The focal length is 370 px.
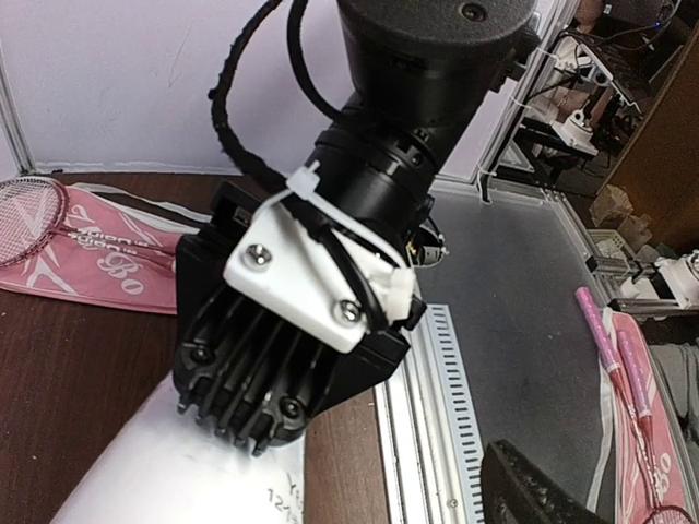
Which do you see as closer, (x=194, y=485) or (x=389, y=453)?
(x=194, y=485)

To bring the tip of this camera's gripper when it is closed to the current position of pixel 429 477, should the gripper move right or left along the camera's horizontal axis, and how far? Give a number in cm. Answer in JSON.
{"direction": "right", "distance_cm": 8.0}

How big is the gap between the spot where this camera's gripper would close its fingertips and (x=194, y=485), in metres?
0.048

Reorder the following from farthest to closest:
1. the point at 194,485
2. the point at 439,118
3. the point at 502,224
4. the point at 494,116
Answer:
the point at 502,224 > the point at 494,116 > the point at 439,118 > the point at 194,485

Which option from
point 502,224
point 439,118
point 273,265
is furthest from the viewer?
point 502,224

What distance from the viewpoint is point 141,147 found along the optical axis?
61.9 cm

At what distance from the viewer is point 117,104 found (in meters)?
0.538

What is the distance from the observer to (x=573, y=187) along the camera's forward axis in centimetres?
259.8

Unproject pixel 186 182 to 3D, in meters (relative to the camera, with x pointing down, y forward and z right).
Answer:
(-0.161, 0.596, -0.309)

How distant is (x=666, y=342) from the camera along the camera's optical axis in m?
0.716

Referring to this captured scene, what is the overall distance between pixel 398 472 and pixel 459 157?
1.985 feet

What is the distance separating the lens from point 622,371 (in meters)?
0.508

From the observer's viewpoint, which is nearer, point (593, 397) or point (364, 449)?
point (364, 449)

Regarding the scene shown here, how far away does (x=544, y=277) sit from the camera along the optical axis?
0.626 metres

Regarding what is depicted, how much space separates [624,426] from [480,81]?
59.7 cm

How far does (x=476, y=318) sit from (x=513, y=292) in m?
0.106

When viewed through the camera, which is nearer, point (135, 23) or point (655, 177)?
point (135, 23)

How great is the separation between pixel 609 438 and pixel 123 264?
0.762 meters

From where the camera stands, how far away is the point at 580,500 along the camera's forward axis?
1.214 feet

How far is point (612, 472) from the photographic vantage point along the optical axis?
39.7 cm

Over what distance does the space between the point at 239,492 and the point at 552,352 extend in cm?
56.8

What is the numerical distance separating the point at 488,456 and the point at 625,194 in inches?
117.22

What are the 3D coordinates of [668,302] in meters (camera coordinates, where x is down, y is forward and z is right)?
(0.069, 0.647, 0.722)

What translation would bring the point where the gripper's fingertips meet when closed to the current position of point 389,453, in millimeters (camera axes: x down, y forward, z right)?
(153, 292, 34)

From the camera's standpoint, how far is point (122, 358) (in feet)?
1.255

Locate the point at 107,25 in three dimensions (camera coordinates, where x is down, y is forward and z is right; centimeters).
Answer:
(-41.7, 42.2, -42.3)

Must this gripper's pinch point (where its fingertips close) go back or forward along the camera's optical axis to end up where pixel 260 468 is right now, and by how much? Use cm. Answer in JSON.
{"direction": "back", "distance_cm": 1.8}
